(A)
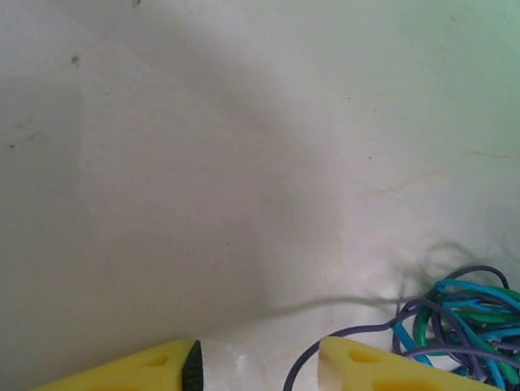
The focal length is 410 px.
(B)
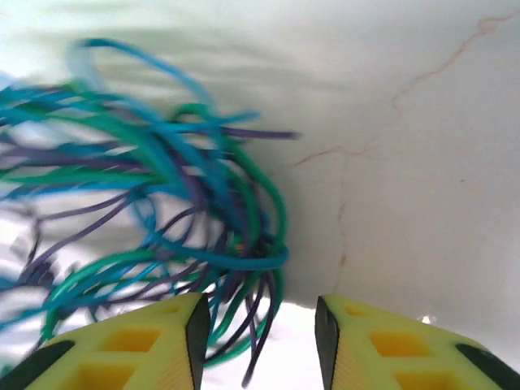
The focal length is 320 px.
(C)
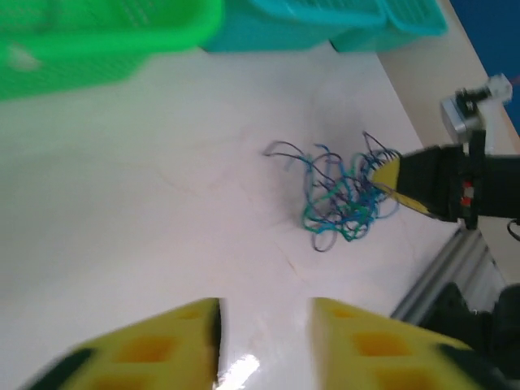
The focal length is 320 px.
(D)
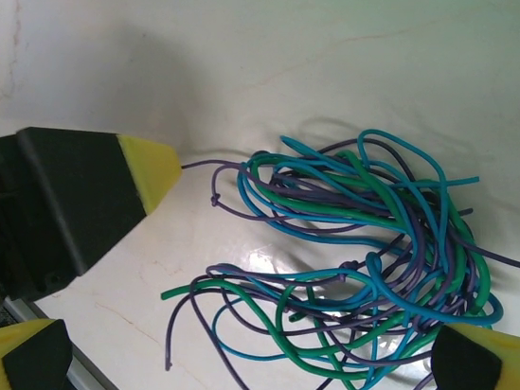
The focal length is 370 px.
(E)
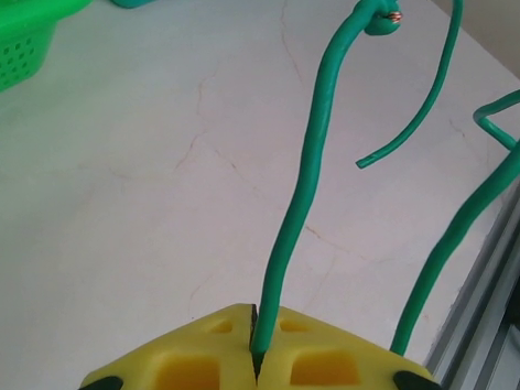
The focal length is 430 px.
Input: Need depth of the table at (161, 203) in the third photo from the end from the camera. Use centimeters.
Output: About 25.5 centimetres.
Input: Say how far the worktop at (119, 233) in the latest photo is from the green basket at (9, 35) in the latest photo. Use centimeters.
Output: Estimated: 12.6 centimetres.
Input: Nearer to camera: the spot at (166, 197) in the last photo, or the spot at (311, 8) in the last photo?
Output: Going with the spot at (166, 197) in the last photo.
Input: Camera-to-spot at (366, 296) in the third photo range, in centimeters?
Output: 36.8 centimetres.
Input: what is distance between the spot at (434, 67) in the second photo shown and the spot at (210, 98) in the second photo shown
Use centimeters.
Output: Best guess: 6.8 centimetres.
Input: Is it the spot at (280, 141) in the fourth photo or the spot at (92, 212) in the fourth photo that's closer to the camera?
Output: That would be the spot at (92, 212) in the fourth photo.
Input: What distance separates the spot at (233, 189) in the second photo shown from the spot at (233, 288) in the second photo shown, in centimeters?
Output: Around 3.3 centimetres, point to point.
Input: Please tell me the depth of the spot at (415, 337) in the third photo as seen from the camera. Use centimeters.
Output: 6.7 centimetres, roughly.
